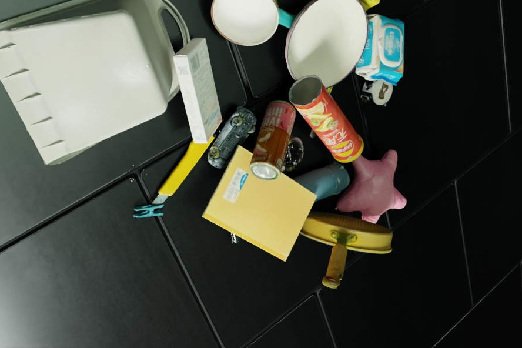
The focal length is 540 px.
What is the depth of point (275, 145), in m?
0.957
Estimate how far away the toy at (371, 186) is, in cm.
121.0
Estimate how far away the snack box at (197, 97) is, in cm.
89.5
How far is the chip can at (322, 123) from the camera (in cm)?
106.3
